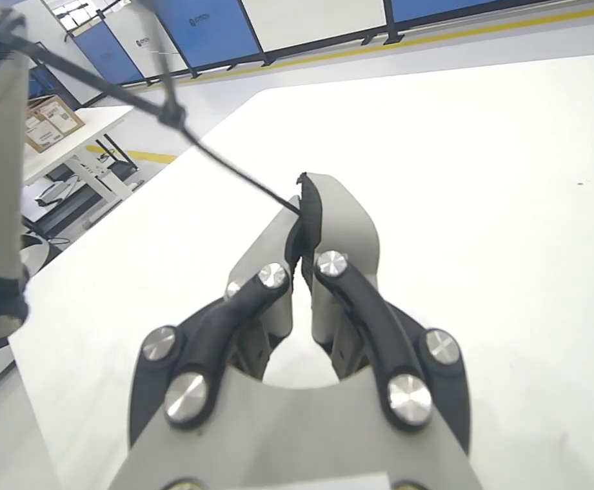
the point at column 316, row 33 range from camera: 2.130 m
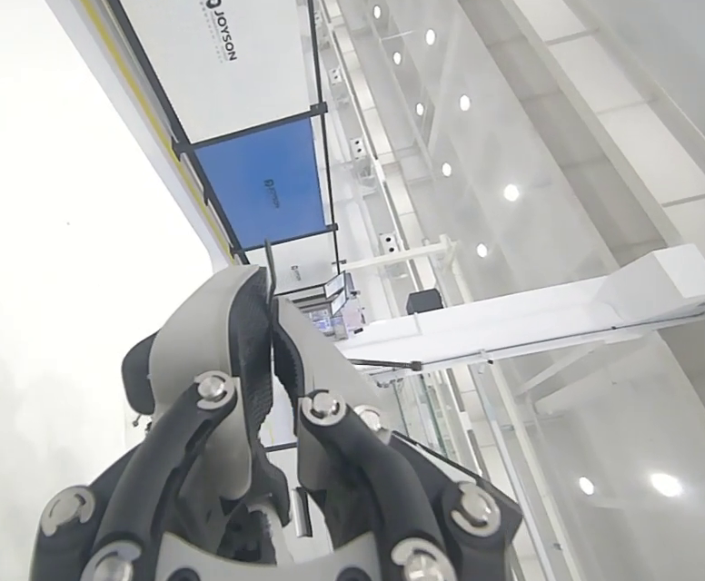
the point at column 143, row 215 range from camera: 0.470 m
